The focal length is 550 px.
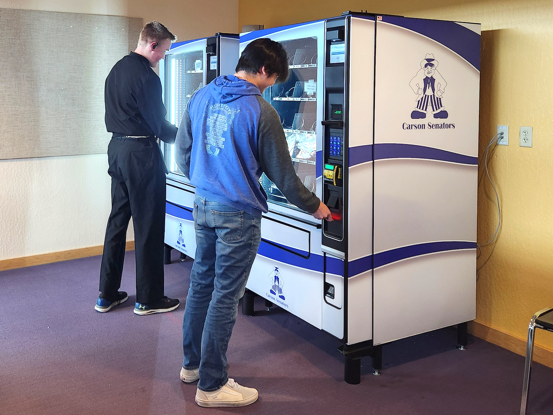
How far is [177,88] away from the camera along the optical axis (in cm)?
419

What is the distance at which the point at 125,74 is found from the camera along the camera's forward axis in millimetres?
3160

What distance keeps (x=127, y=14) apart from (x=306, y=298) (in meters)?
3.04

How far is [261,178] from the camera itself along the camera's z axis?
129 inches

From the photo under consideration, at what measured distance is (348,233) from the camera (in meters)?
2.45

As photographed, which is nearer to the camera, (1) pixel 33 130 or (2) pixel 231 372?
(2) pixel 231 372

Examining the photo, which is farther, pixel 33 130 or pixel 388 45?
pixel 33 130

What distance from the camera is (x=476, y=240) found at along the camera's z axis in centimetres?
287

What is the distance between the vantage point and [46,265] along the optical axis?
4.35 m

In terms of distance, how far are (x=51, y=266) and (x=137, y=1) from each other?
2.28 m

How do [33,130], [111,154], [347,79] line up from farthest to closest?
[33,130], [111,154], [347,79]

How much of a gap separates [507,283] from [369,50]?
1.46 meters

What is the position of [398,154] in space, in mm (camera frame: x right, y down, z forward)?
(569, -249, 2539)

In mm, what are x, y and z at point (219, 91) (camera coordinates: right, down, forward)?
(-229, -464, 2180)

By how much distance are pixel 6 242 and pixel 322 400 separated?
299cm

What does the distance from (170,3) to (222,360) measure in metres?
3.45

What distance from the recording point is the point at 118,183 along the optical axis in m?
3.32

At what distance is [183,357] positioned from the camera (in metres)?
2.75

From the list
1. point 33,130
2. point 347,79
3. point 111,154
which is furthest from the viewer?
point 33,130

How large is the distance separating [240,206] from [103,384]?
1.12 m

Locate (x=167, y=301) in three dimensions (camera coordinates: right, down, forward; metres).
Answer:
(-0.69, 0.60, 3.44)

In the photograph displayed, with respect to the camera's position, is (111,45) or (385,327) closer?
(385,327)

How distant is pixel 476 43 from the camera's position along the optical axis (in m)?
2.72
